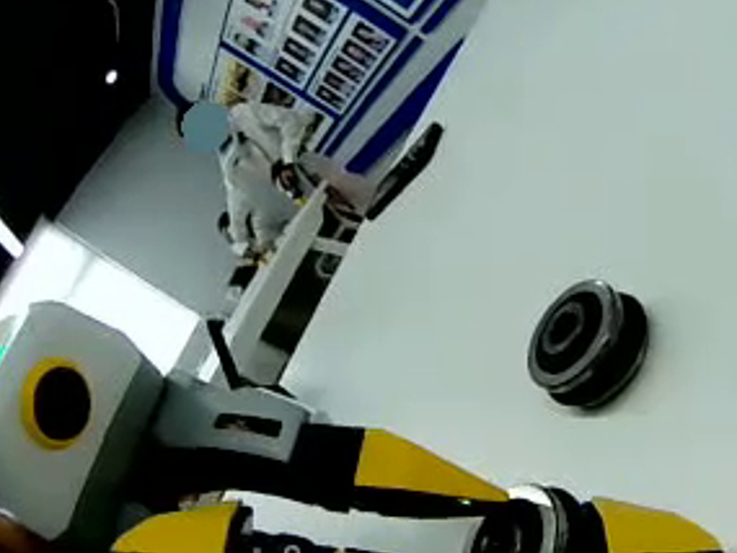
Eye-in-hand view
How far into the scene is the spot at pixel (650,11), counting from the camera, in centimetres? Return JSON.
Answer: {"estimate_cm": 28.9}
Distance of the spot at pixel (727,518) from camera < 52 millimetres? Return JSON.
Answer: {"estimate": false}
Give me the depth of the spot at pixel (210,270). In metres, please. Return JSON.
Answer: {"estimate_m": 4.195}
